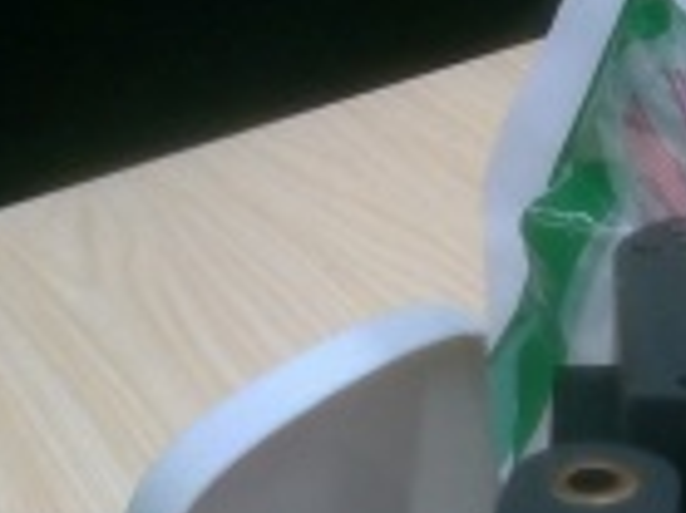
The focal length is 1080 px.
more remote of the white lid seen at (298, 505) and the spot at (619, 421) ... the white lid seen at (298, 505)
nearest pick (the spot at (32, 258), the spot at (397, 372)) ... the spot at (397, 372)
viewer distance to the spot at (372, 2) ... 115.7 cm
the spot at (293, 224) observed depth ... 51.5 cm
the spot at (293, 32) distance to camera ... 112.9 cm
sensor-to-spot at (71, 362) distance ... 45.4 cm
